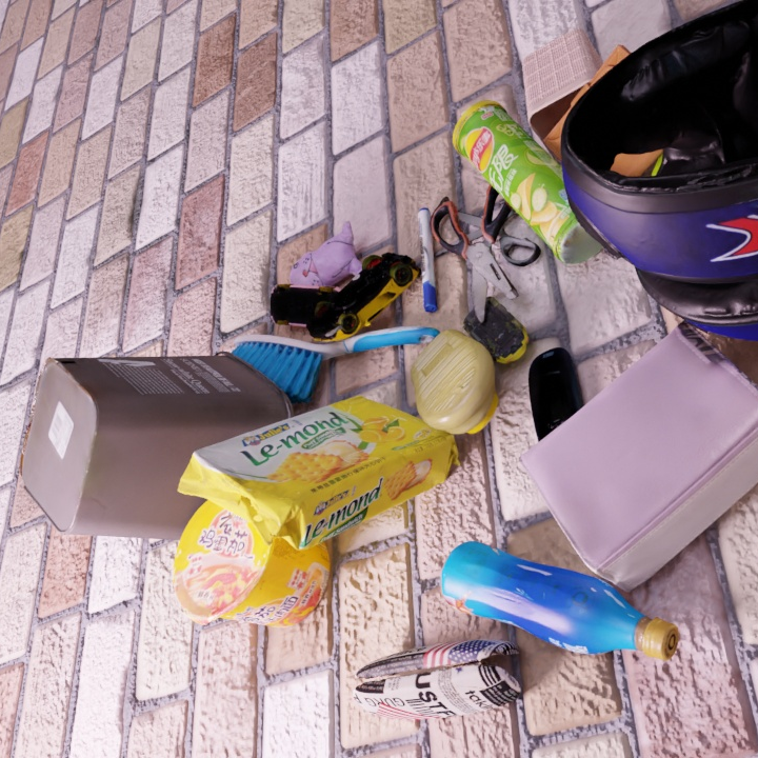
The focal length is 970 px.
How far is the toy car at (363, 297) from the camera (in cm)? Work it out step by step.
Endpoints: (314, 340), (404, 255)
Physical span ≈ 14.5 cm
Span in pixels = √((404 − 314)² + (340 − 255)²) = 124 px
Distance = focal length × physical span / span in pixels = 970 × 14.5 / 124 = 113.4 cm
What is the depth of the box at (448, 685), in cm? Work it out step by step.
Endpoints: (353, 694), (511, 672)
Physical span ≈ 14.3 cm
Span in pixels = √((511 − 353)² + (694 − 672)²) = 160 px
Distance = focal length × physical span / span in pixels = 970 × 14.3 / 160 = 86.7 cm
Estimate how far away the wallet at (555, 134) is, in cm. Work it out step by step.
Endpoints: (619, 44), (619, 174)
Physical span ≈ 13.3 cm
Span in pixels = 174 − 44 = 130 px
Distance = focal length × physical span / span in pixels = 970 × 13.3 / 130 = 99.2 cm
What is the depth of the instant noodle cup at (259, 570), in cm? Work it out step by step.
Endpoints: (173, 563), (331, 563)
Physical span ≈ 16.5 cm
Span in pixels = 331 − 173 = 158 px
Distance = focal length × physical span / span in pixels = 970 × 16.5 / 158 = 101.3 cm
